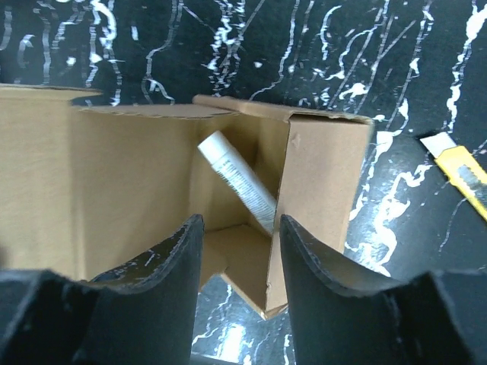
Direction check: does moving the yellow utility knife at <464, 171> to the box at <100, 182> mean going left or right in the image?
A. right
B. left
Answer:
B. left
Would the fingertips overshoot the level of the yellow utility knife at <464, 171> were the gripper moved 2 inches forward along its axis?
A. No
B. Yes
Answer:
A. No
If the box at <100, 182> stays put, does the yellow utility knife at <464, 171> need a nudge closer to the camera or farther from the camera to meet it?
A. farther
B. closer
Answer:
B. closer
